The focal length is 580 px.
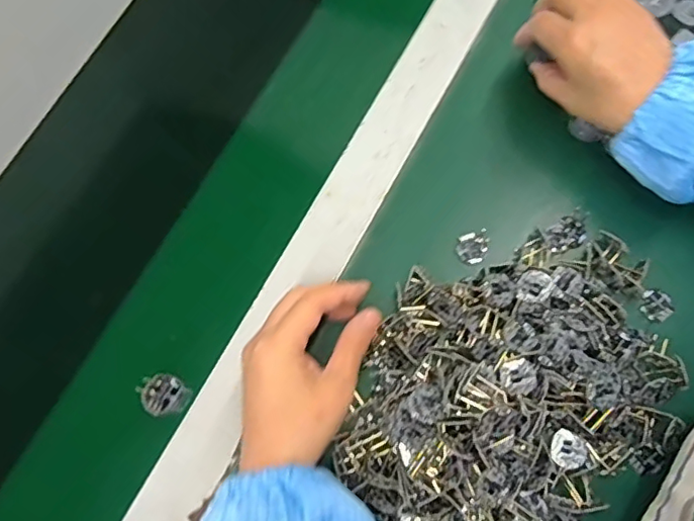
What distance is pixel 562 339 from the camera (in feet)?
1.25

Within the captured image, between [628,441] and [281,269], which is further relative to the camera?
[281,269]

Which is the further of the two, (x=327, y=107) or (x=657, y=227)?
(x=327, y=107)

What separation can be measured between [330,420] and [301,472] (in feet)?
0.12

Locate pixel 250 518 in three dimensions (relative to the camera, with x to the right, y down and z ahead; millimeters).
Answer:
(-52, 140, 318)

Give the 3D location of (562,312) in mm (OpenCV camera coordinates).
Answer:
(152, 36, 395)

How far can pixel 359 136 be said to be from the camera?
1.550ft

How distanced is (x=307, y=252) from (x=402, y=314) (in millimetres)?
93

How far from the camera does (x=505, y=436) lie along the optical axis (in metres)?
0.37

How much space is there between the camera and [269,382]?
349 millimetres

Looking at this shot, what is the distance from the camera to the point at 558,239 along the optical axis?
1.404 feet

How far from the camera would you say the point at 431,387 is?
0.38m

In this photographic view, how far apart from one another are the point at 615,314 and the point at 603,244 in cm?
5.7

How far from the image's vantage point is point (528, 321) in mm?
389

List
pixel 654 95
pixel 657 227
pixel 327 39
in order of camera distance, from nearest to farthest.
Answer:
pixel 654 95 → pixel 657 227 → pixel 327 39

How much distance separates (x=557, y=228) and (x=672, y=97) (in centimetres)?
12.4

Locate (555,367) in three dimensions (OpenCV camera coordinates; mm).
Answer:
(140, 72, 377)

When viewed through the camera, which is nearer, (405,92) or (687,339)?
(687,339)

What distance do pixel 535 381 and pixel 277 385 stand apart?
17.0 centimetres

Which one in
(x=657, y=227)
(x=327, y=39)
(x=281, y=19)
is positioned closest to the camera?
(x=657, y=227)

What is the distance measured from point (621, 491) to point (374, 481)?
17.0 cm

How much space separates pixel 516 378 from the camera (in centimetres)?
37.8

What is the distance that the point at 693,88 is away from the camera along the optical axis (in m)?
0.34
